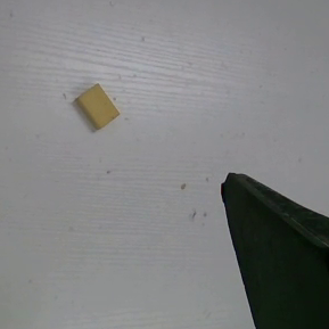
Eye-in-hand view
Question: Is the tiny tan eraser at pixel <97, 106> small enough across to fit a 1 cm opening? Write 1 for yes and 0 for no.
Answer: 0

